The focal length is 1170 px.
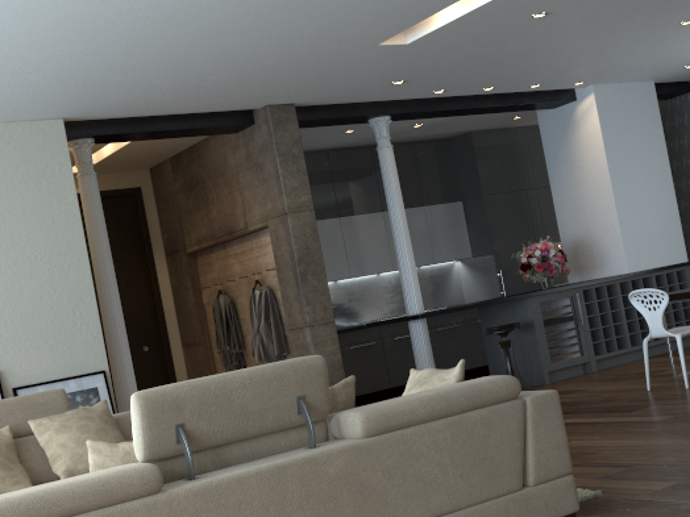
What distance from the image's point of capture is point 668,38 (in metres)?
10.4

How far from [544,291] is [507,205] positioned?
2941 mm

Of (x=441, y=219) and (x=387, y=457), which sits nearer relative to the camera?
(x=387, y=457)

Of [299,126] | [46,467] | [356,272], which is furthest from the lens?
[356,272]

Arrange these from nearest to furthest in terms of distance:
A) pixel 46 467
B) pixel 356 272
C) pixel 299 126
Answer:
pixel 46 467, pixel 299 126, pixel 356 272

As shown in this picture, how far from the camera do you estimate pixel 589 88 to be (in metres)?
12.4

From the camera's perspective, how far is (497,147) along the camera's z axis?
47.3 feet

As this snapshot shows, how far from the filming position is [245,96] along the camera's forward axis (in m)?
9.84

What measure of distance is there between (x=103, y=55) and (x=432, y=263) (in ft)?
23.4

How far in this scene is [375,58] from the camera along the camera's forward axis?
30.1 feet

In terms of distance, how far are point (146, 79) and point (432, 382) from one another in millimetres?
4112

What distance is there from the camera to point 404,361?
1338cm

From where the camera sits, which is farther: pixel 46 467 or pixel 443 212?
pixel 443 212

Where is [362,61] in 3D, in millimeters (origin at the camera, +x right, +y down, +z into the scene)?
(144, -1547, 9206)

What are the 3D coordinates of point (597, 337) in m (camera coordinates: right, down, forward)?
(2.64, 0.83, 12.07)

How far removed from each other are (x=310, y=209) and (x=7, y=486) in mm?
4140

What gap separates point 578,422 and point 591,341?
3809 millimetres

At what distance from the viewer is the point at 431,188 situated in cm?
1437

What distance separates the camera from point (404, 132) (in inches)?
530

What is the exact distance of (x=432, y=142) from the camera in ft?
47.5

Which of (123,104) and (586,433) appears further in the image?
(123,104)

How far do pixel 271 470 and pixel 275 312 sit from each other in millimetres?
6583

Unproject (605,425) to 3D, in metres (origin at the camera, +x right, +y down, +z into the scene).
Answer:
(1.77, 1.14, 7.81)
